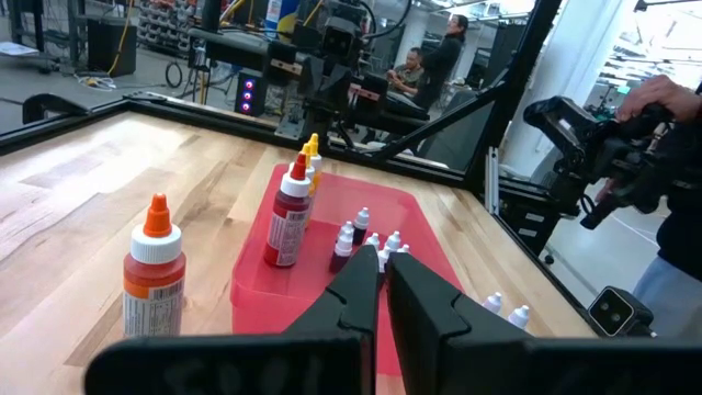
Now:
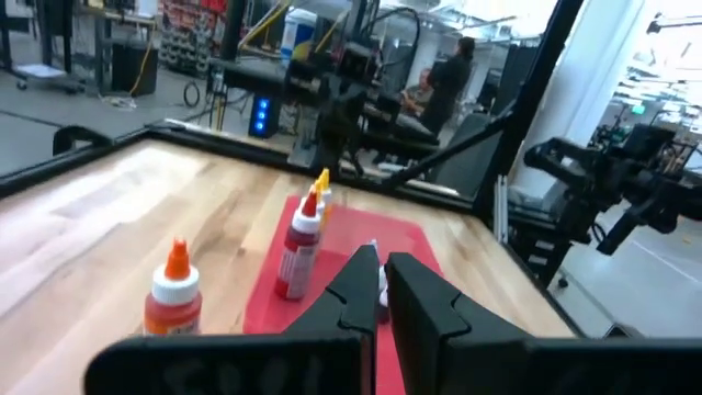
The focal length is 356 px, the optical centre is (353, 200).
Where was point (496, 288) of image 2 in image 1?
[488, 257]
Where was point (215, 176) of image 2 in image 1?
[199, 148]
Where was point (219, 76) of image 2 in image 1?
[202, 48]
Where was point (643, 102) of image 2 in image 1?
[628, 82]
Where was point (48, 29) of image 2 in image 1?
[17, 4]
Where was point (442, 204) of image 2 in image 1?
[433, 177]
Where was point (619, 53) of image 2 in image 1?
[606, 32]
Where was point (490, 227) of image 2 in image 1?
[481, 200]
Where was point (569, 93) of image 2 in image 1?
[557, 73]
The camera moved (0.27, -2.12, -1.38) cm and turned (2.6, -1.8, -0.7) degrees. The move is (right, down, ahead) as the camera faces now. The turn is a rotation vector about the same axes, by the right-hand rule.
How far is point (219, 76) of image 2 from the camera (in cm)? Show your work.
Match in image 1: (202, 48)
Lens distortion: small
With the camera's turn undone = (202, 48) rotated by (-2.6, 1.8, 0.7) degrees = (219, 67)
Disparity in y = 67 − 76 = -9 px, too small to triangulate
Estimated depth ≈ 109.4 cm
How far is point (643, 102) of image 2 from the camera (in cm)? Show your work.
Match in image 1: (628, 82)
Lens distortion: small
With the camera's turn undone = (628, 82) rotated by (-2.6, 1.8, 0.7) degrees = (644, 100)
Disparity in y = 100 − 102 = -2 px, too small to triangulate
Estimated depth ≈ 381.4 cm
